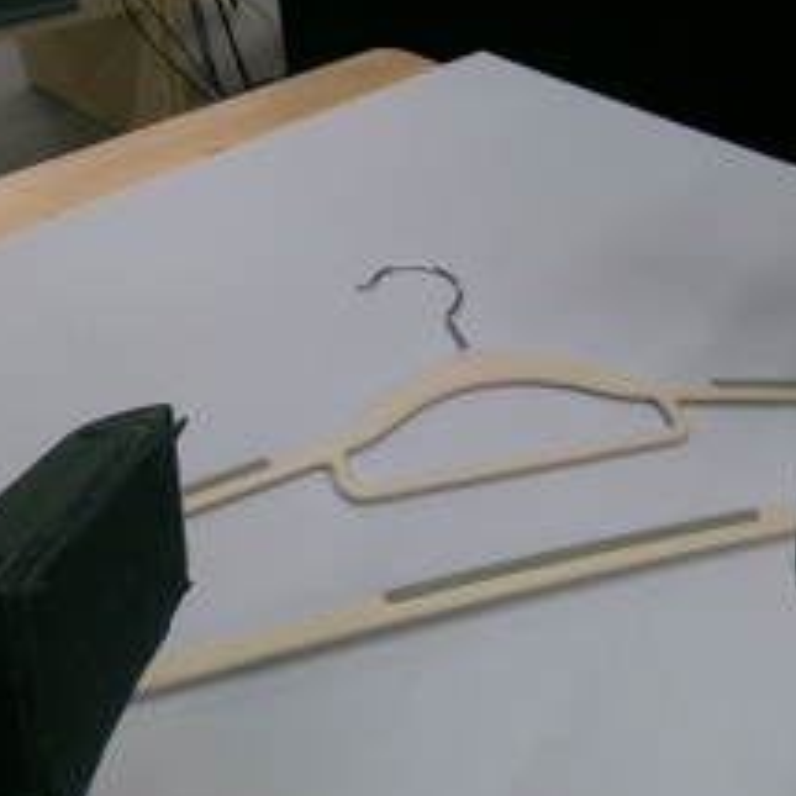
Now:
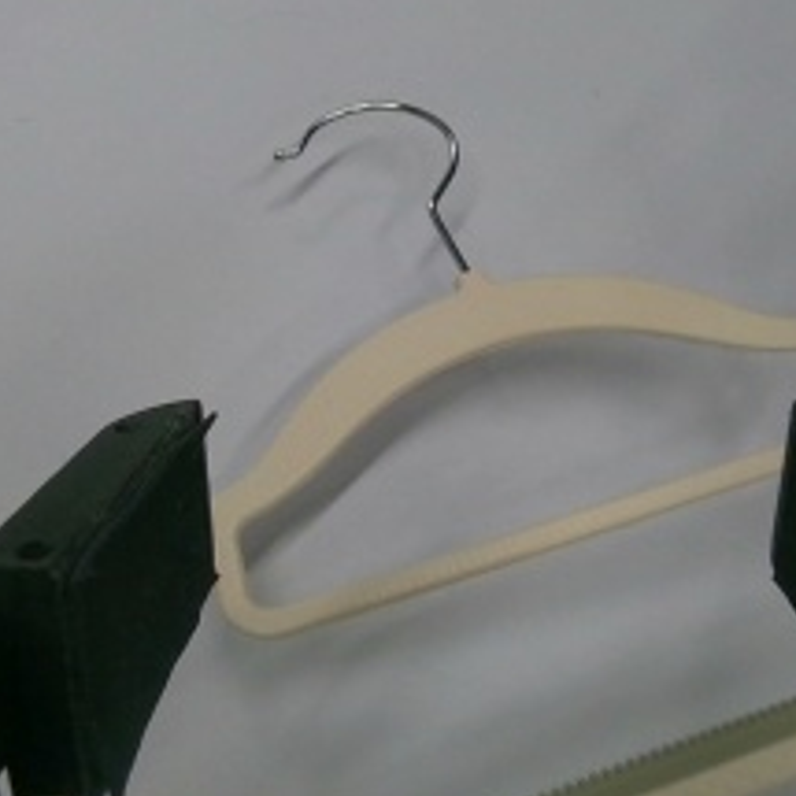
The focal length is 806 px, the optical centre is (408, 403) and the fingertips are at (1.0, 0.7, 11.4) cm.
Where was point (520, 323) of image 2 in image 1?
[496, 367]
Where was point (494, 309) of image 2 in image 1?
[481, 359]
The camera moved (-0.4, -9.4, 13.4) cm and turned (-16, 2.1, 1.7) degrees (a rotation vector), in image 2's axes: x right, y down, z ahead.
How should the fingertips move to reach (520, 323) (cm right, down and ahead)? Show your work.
In image 1: (496, 367)
Lens distortion: small
Without the rotation = (496, 367) rotated by (16, -2.1, -1.7) degrees = (465, 131)
Disparity in y = 131 − 323 = -192 px
Pixels from centre = 131 − 403 = -272 px
Depth = (focal length × move down − pixels from centre × move ahead) / disparity = (806 × (-9.4) − (-272) × 13.4) / (-192) = (-7576.4 − (-3644.8)) / (-192) = -3931.6 / (-192) = 20.5 cm
Right of the camera = (x − centre x) × depth / focal length = (520 − 408) × 20.5 / 806 = 2.8 cm
Down from the camera = (y − centre y) × depth / focal length = (323 − 403) × 20.5 / 806 = -2.0 cm
From the fingertips = (right, down, depth) − fingertips = (2.8, -2.0, 20.5) − (1.0, 0.7, 11.4) = (1.8, -2.7, 9.1) cm
Between the fingers? no
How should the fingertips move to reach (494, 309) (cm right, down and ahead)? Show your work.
In image 1: (481, 359)
Lens distortion: small
Without the rotation = (481, 359) rotated by (16, -2.1, -1.7) degrees = (450, 122)
Disparity in y = 122 − 309 = -187 px
Pixels from centre = 122 − 403 = -281 px
Depth = (focal length × move down − pixels from centre × move ahead) / disparity = (806 × (-9.4) − (-281) × 13.4) / (-187) = (-7576.4 − (-3765.4)) / (-187) = -3811 / (-187) = 20.4 cm
Right of the camera = (x − centre x) × depth / focal length = (494 − 408) × 20.4 / 806 = 2.2 cm
Down from the camera = (y − centre y) × depth / focal length = (309 − 403) × 20.4 / 806 = -2.4 cm
From the fingertips = (right, down, depth) − fingertips = (2.2, -2.4, 20.4) − (1.0, 0.7, 11.4) = (1.2, -3.1, 9.0) cm
Between the fingers? no
